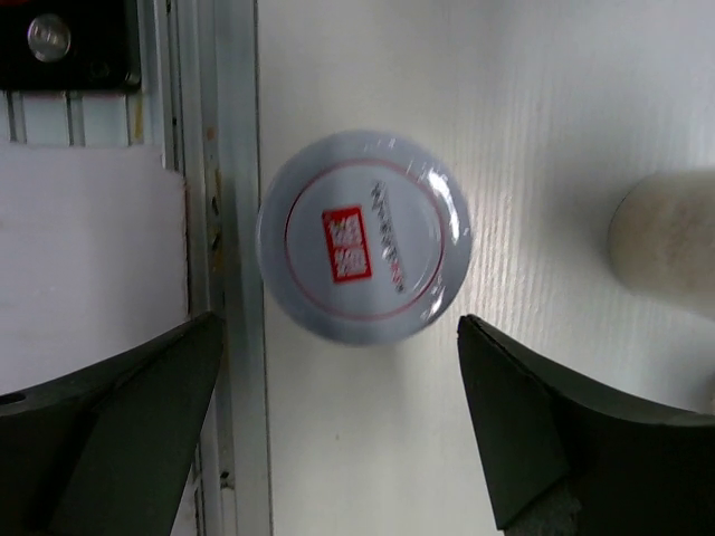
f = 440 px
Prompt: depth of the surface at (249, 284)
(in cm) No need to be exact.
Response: About 22 cm from the camera.

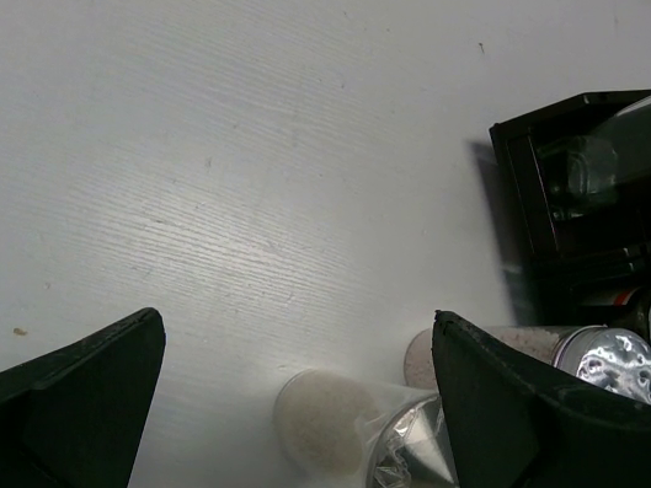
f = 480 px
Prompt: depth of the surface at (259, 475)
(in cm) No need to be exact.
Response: About 30 cm from the camera.

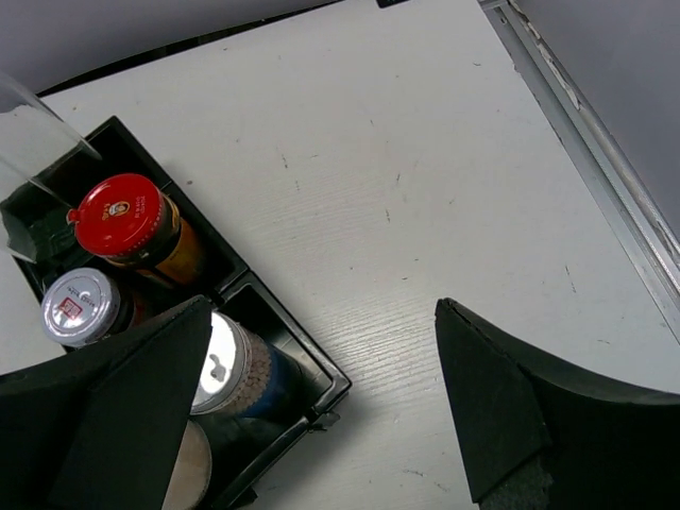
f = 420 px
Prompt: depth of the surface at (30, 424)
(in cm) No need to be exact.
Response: About 6 cm from the camera.

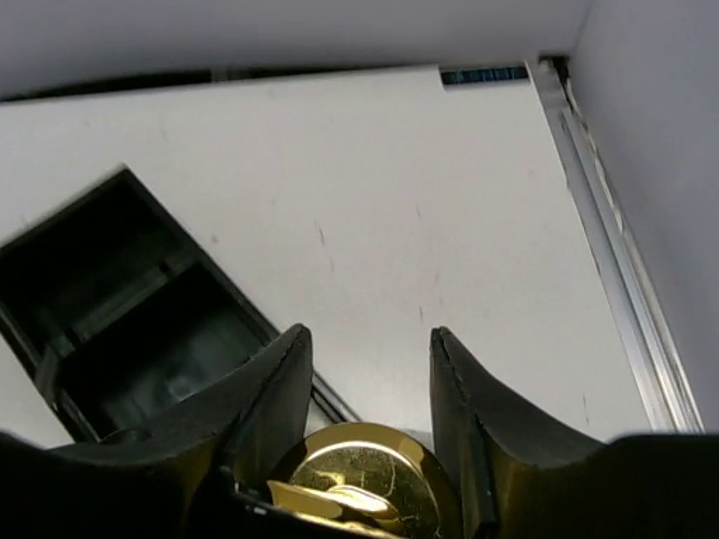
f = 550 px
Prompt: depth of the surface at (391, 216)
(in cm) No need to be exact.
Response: About 59 cm from the camera.

